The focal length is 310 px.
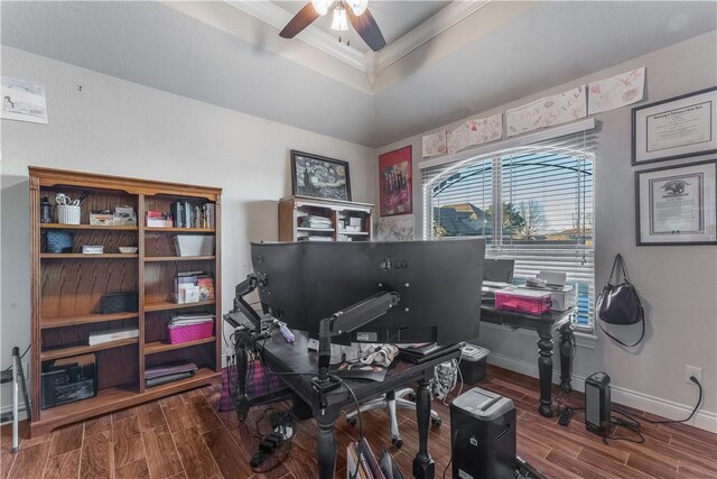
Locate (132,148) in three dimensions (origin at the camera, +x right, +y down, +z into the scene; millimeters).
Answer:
(-1833, -737, 2479)

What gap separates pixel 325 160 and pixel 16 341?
9.87 ft

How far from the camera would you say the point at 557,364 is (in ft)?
8.38

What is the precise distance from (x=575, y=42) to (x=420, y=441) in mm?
2749

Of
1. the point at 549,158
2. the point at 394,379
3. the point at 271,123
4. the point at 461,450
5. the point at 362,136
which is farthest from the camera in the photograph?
the point at 362,136

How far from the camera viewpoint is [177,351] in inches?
106

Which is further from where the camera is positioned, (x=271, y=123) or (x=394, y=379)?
(x=271, y=123)

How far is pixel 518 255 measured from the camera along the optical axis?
287 centimetres

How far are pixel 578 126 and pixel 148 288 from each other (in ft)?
12.2

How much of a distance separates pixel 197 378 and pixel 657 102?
3.93 m

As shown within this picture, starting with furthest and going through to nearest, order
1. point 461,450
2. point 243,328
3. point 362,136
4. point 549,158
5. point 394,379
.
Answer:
1. point 362,136
2. point 549,158
3. point 243,328
4. point 461,450
5. point 394,379

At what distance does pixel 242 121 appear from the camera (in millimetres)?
3082

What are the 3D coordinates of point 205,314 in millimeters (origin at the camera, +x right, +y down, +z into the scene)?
(-1329, 652, 2652)

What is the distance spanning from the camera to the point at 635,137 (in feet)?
7.04

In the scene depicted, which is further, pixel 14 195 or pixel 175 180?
pixel 175 180

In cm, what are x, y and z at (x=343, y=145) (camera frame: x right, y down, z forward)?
(-19, -121, 392)

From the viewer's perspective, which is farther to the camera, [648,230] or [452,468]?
[648,230]

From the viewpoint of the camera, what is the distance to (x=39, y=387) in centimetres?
190

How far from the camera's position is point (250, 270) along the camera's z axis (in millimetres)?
3174

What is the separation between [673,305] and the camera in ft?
6.66

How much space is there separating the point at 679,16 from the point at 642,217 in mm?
1230

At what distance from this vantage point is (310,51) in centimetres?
274

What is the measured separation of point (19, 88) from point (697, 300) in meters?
4.67
